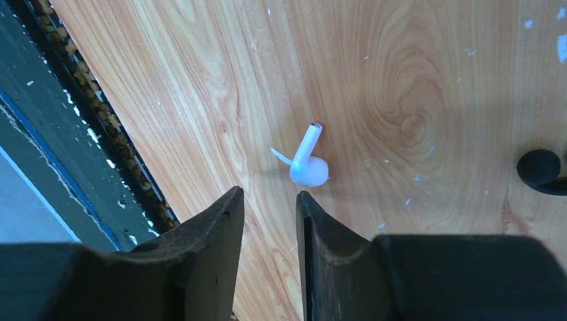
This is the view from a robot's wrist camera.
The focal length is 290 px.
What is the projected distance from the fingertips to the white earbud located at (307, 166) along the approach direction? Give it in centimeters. Around 0.6 centimeters forward.
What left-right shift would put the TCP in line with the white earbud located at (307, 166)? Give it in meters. It comes to 0.019 meters to the right.
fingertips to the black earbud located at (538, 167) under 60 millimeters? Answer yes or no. No.
